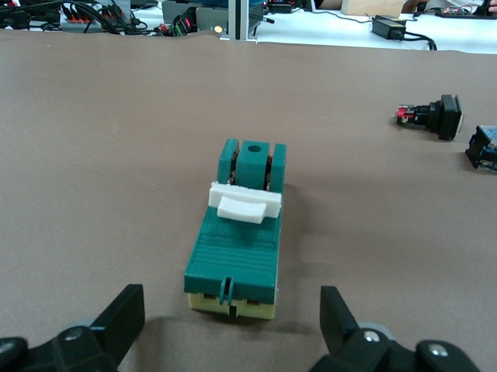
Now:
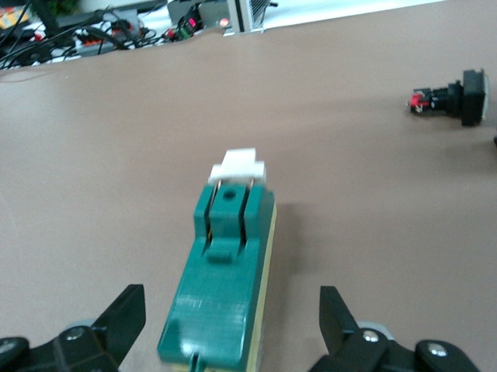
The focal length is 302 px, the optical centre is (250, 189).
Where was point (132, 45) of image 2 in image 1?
[122, 31]
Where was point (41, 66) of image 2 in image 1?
[16, 31]
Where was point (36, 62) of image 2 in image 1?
[9, 26]
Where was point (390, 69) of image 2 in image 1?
[375, 90]
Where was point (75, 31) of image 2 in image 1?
[63, 4]
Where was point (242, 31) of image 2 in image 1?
[237, 38]
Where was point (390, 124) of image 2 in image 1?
[379, 130]
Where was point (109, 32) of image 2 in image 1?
[100, 13]
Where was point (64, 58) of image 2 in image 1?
[43, 30]
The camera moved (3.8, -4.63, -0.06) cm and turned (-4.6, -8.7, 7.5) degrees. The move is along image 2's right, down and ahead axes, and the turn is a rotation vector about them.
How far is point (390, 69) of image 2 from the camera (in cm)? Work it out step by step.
In image 1: (375, 90)
Lens distortion: small
Without the rotation = (375, 90) rotated by (4.6, 8.7, -7.5) degrees = (420, 33)
Parallax in y = 33 - 69 = -36 px
Pixels from centre = 33 - 189 = -156 px
Depth = (focal length * move down - pixels from centre * move ahead) / parallax = (302 * (-4.63) - (-156) * (-0.06)) / (-36) = (-1398.26 - 9.36) / (-36) = -1407.62 / (-36) = 39.1 cm
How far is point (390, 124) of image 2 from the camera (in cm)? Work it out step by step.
In image 1: (379, 130)
Lens distortion: small
Without the rotation = (379, 130) rotated by (4.6, 8.7, -7.5) degrees = (429, 77)
Parallax in y = 77 - 124 = -47 px
Pixels from centre = 77 - 189 = -112 px
Depth = (focal length * move down - pixels from centre * move ahead) / parallax = (302 * (-4.63) - (-112) * (-0.06)) / (-47) = (-1398.26 - 6.72) / (-47) = -1404.98 / (-47) = 29.9 cm
